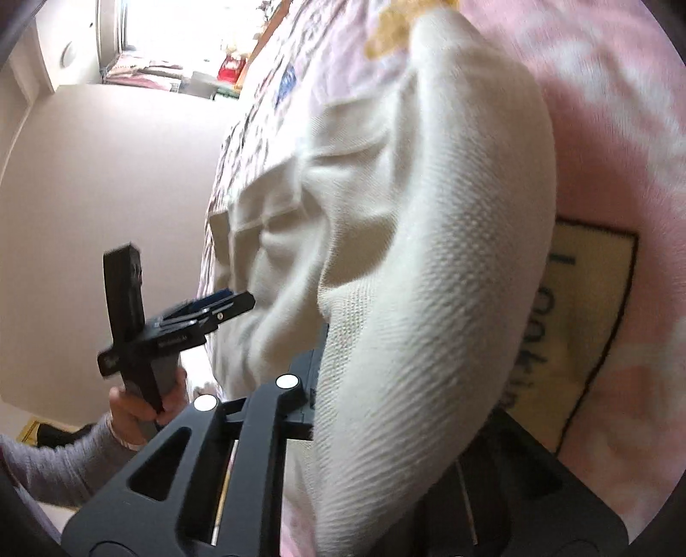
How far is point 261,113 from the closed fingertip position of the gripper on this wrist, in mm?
623

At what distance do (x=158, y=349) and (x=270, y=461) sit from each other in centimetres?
21.7

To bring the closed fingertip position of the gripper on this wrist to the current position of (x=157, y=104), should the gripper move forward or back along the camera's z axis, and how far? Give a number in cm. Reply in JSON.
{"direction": "forward", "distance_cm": 139.4}

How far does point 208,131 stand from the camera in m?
1.87

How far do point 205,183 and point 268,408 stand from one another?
223.3 cm

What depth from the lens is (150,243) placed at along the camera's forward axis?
1578mm

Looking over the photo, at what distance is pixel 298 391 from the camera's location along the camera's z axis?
80mm

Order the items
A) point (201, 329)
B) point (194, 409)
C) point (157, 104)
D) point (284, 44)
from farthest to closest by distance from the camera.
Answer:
point (157, 104)
point (284, 44)
point (201, 329)
point (194, 409)

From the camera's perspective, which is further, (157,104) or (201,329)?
(157,104)

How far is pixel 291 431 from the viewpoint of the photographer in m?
0.07

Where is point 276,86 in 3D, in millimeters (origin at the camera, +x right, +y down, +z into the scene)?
(-157, -427, 501)

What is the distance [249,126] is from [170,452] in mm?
758

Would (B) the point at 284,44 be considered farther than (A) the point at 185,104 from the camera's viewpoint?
No

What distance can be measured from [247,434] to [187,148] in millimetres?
2340

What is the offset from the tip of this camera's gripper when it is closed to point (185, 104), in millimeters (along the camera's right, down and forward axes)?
(-1398, -1496, 1580)

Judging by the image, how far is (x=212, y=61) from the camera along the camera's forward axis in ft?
6.71

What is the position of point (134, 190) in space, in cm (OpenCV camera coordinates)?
(-154.5, -58.3, 145.1)

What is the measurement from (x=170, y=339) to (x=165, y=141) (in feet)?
7.16

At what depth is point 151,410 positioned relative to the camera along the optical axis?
0.20 m

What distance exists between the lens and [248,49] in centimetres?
176.6

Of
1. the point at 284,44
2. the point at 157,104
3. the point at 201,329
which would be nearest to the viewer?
the point at 201,329

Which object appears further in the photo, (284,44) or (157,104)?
(157,104)

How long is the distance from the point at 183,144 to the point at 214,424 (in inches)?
92.38

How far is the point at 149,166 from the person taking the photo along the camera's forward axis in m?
1.53

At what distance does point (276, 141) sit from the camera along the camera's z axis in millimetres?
417

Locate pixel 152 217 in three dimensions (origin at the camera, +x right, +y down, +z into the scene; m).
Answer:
(-1.415, -0.388, 1.577)
